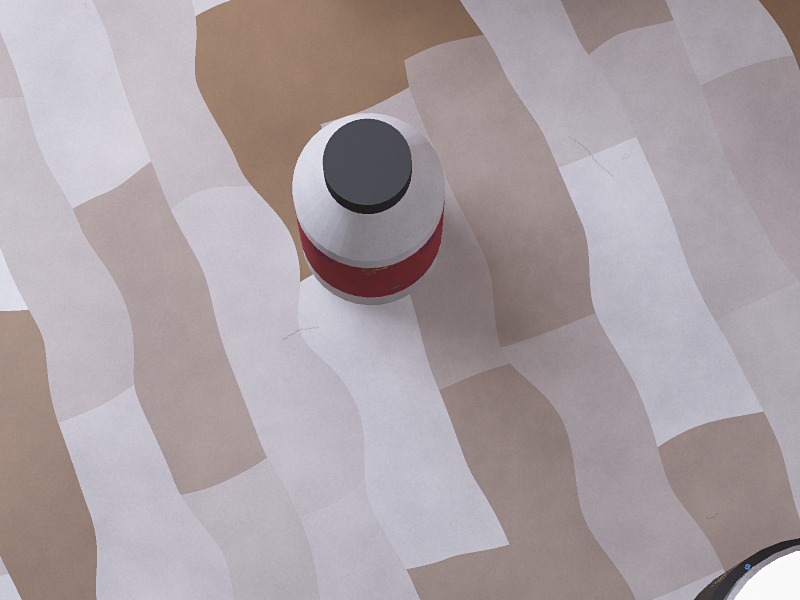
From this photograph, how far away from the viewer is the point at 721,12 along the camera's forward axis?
912 millimetres

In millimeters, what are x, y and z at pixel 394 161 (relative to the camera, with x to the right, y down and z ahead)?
(-2, -46, 785)

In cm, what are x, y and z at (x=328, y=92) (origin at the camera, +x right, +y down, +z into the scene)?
(-2.8, -8.0, 90.5)

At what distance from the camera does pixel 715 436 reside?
2.882ft

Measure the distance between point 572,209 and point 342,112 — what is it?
9.6 cm

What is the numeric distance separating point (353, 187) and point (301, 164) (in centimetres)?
3.9

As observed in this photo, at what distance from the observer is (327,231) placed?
80.8 cm

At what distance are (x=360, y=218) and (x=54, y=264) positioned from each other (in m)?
0.15

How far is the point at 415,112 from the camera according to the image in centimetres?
90.4

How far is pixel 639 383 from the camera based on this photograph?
2.895ft

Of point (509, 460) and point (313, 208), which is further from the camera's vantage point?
point (509, 460)

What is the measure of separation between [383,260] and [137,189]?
0.13 m

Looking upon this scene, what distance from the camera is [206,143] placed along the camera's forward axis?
2.958 ft

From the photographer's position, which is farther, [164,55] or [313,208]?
[164,55]

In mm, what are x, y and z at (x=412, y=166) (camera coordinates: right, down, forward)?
(4, -46, 801)

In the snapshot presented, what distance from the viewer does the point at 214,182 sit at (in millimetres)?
898

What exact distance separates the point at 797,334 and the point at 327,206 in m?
0.20

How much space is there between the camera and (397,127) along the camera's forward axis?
2.672 ft

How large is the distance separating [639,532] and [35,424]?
230 mm

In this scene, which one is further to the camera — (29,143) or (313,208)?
(29,143)

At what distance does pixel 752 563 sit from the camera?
0.79 metres
